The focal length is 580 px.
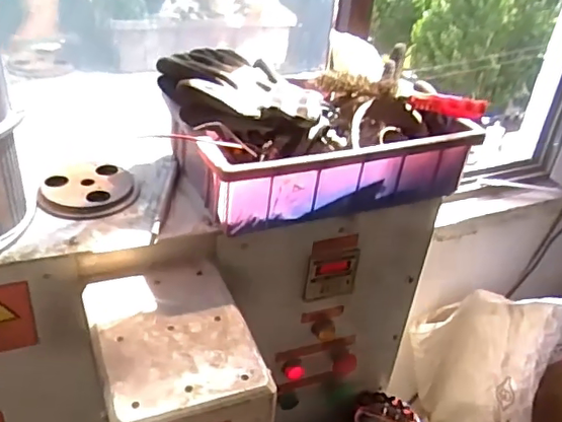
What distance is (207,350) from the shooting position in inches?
22.39

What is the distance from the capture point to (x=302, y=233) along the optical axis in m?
0.73

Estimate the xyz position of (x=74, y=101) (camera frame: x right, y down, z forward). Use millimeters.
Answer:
(-367, -193, 1016)

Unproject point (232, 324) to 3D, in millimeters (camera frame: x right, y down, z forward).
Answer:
(-50, 117, 601)

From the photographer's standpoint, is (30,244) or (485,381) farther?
(485,381)

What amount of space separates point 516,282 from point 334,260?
3.114ft

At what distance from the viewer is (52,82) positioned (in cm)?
101.6

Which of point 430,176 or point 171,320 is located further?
point 430,176

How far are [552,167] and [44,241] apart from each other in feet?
3.93

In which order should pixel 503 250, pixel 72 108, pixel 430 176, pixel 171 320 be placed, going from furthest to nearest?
pixel 503 250 → pixel 72 108 → pixel 430 176 → pixel 171 320

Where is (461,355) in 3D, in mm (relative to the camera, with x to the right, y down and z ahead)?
(445, 357, 1462)

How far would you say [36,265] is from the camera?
0.61 m

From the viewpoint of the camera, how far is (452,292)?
1500 mm

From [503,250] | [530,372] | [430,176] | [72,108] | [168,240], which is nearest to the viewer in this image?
[168,240]

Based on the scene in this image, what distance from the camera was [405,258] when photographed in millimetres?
830

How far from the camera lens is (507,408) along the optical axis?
136.7 cm

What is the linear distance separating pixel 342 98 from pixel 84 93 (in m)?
0.48

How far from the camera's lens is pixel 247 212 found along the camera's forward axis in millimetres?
660

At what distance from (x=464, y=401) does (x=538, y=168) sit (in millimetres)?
600

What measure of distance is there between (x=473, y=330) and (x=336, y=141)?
87.0 cm

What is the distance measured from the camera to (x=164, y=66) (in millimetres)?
726

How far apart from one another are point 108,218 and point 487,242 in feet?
3.40

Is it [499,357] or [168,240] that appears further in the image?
[499,357]
